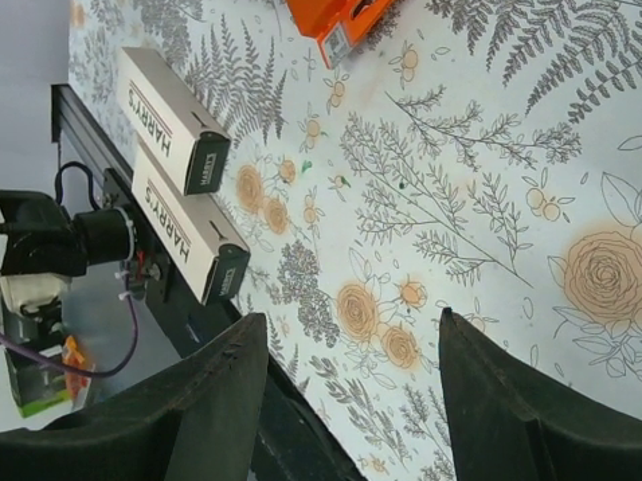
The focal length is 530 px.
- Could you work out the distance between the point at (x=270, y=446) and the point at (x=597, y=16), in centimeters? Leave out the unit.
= 42.1
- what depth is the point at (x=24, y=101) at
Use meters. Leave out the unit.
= 0.796
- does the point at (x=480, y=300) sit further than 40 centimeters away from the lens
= no
